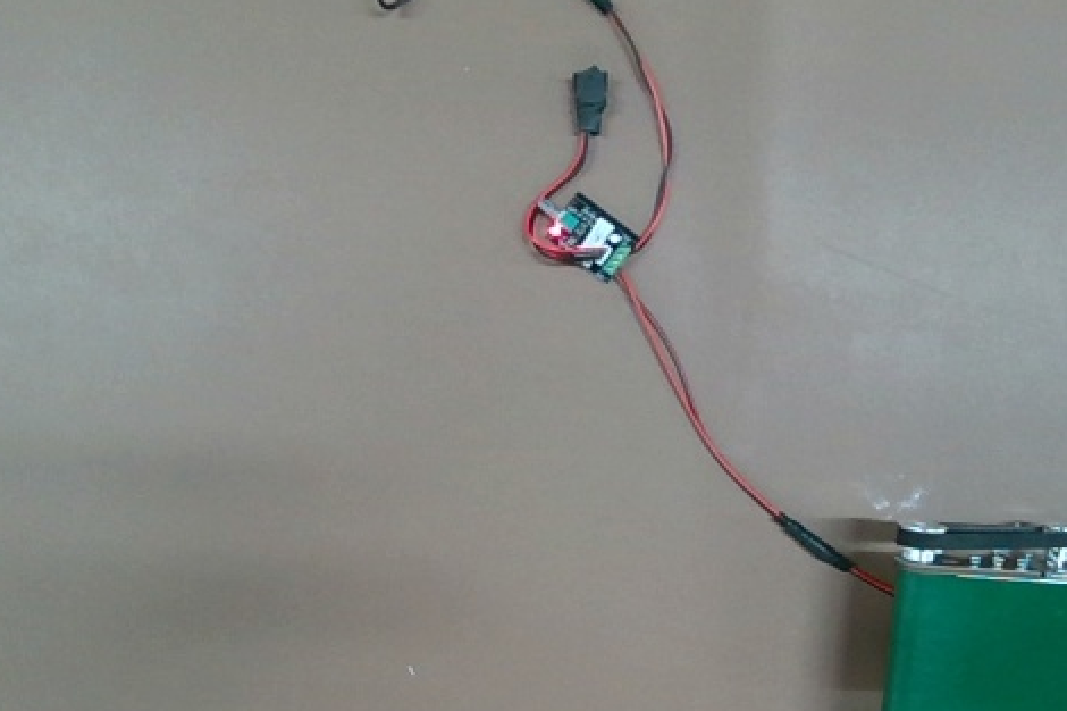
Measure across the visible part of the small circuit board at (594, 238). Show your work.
True size ≈ 4.9 cm
Opposite edges: (560, 213), (624, 260)
Size in pixels = √((624 − 560)² + (260 − 213)²) = 79 px
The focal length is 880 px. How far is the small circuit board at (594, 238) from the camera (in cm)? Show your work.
Distance = focal length × true size / size in pixels = 880 × 4.9 / 79 = 54.6 cm
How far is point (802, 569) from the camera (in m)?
0.587
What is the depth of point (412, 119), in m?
0.550
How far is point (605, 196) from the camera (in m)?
0.556
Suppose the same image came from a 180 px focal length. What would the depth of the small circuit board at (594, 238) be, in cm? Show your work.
Distance = focal length × true size / size in pixels = 180 × 4.9 / 79 = 11.2 cm
